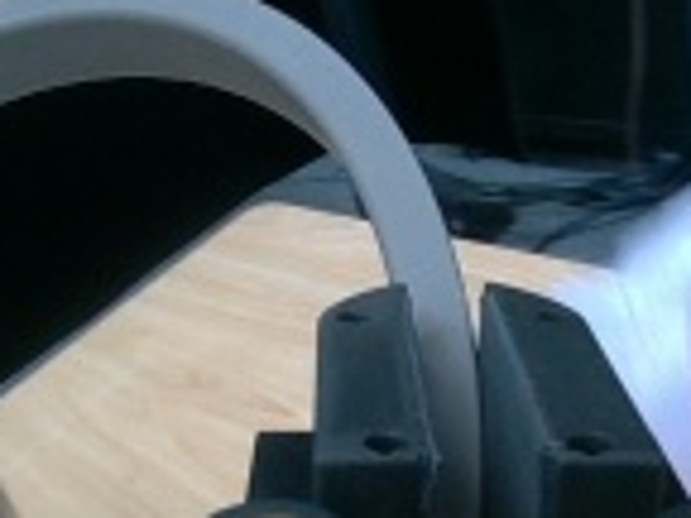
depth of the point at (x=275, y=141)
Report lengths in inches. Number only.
76.7
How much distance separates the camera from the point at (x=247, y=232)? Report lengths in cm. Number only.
85.9
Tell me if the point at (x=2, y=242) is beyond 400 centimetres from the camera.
no
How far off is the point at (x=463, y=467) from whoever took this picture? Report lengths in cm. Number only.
9.4
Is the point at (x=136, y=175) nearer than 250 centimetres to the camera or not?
yes
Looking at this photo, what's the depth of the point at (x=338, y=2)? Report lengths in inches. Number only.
67.7
